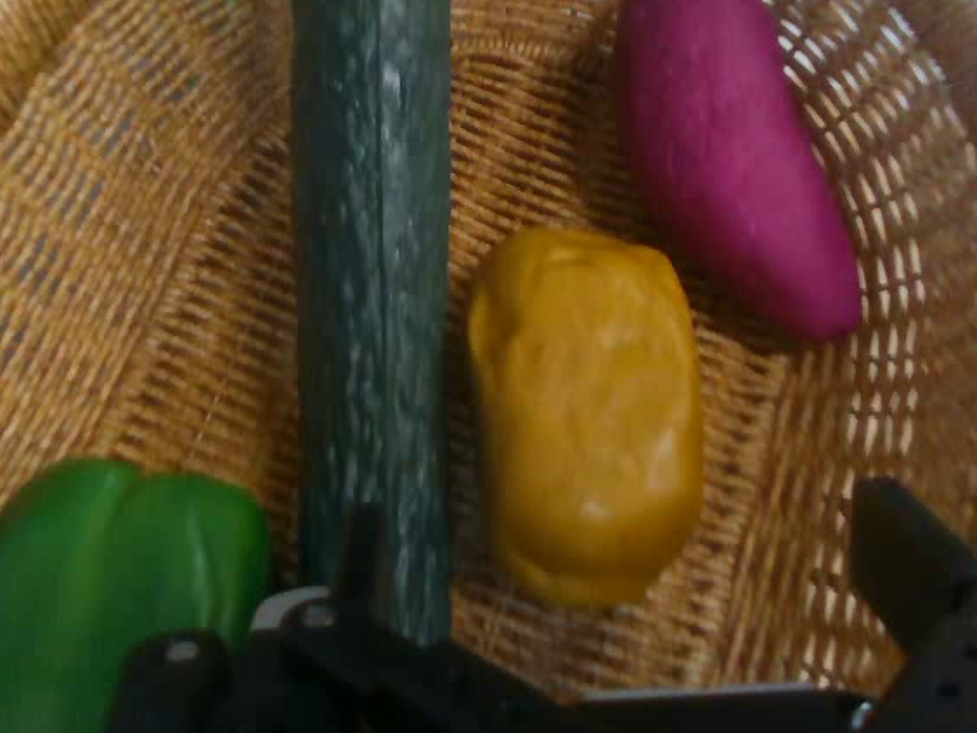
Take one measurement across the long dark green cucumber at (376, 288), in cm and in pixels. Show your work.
Real span ~ 3.4 cm
Edges: (300, 288), (447, 288)
Apparent span = 447 - 300 = 147 px
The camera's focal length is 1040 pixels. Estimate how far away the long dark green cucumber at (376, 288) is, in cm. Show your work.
Depth = focal length * real span / apparent span = 1040 * 3.4 / 147 = 24.1 cm
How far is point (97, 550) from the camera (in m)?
0.218
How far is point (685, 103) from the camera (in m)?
0.268
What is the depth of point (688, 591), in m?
0.276
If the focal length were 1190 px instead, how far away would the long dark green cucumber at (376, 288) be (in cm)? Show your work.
Depth = focal length * real span / apparent span = 1190 * 3.4 / 147 = 27.5 cm
